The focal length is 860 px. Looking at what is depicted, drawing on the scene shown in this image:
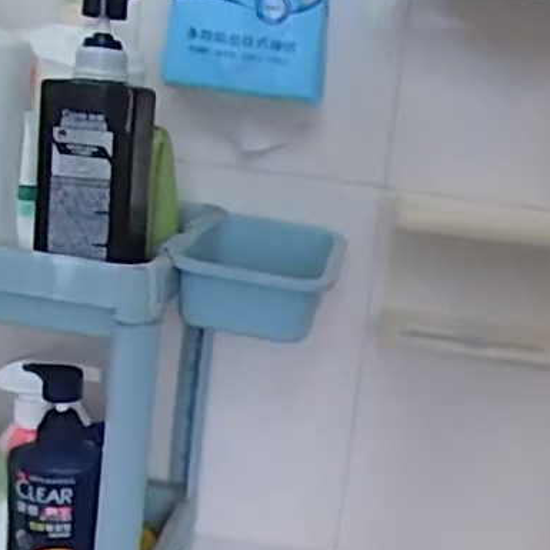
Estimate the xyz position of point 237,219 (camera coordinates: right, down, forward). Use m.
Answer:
(-0.033, -0.051, 0.788)

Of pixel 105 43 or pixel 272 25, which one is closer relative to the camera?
pixel 105 43

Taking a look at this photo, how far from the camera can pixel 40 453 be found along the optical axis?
734mm

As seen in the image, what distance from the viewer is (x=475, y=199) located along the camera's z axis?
823mm

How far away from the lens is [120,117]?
2.031ft

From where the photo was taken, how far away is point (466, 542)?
0.849 meters

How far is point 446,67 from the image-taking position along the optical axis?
0.793 m

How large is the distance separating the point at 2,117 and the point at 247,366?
36.2 cm

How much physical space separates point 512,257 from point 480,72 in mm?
182

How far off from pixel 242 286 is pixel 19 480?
0.835 ft

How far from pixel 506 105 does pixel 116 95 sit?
1.272ft

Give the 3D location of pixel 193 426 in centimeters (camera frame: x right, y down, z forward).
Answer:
(-8.1, 15.3, 89.6)

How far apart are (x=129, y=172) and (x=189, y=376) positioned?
0.296 metres

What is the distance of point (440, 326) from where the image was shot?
79.7 centimetres

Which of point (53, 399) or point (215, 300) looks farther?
point (53, 399)

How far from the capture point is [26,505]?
0.724m

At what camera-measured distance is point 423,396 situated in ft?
2.650

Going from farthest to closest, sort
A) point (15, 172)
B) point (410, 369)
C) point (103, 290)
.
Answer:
point (410, 369) → point (15, 172) → point (103, 290)

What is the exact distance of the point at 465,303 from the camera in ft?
2.631

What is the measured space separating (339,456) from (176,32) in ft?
1.648

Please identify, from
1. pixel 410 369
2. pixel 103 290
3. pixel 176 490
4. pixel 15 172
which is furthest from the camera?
pixel 176 490

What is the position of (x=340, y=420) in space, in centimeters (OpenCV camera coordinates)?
(7.4, 16.1, 95.9)

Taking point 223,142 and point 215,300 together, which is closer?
point 215,300
